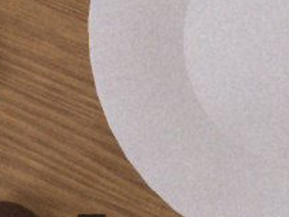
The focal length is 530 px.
Q1. How far is the surface at [169, 20] from where the picture was taken? Answer in a sentence.
A1. The camera depth at the surface at [169, 20] is 325 millimetres.

Q2. Find the distance between the surface at [213, 158] and the camera. Answer in a sentence.
A2. The z-distance from the camera to the surface at [213, 158] is 335 millimetres.

Q3. How far does the camera sit from the surface at [40, 213]? Answer in a sentence.
A3. The surface at [40, 213] has a depth from the camera of 406 millimetres.

Q4. How far from the camera would you say the surface at [256, 0] is? Answer in a sentence.
A4. Relative to the camera, the surface at [256, 0] sits at a depth of 305 millimetres.

Q5. I need to know if the surface at [65, 184] is closer than 510 millimetres to the camera.
A5. yes

Q6. Please compute the straight-line distance between the surface at [169, 20] and the surface at [256, 0]. Reply in plain English.
A6. Straight-line distance, the surface at [169, 20] to the surface at [256, 0]: 55 millimetres.

Q7. what's the real distance the surface at [213, 158] to the surface at [40, 213]
Answer in a sentence.
A7. The surface at [40, 213] lies at a distance from the surface at [213, 158] of about 146 millimetres.

